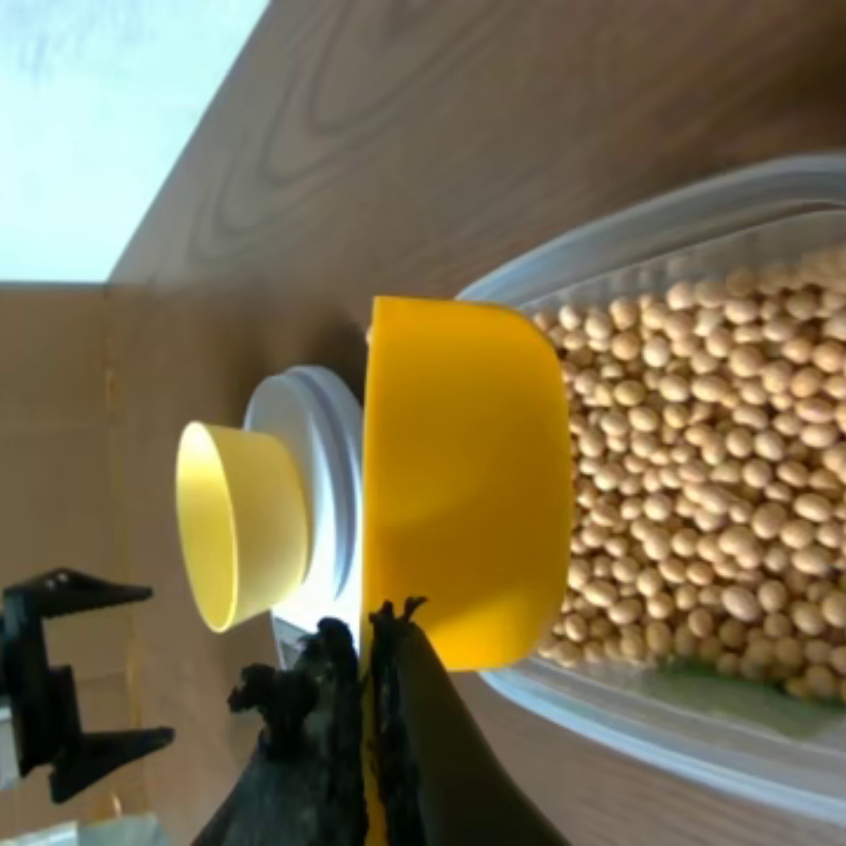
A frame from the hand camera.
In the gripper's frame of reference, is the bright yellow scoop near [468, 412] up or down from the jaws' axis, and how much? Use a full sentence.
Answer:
The gripper's vertical error to the bright yellow scoop near [468, 412], expressed in its own frame, is 2.4 cm up.
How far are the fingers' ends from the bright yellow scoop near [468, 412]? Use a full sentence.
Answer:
The distance separating the bright yellow scoop near [468, 412] from the fingertips is 4.6 cm.
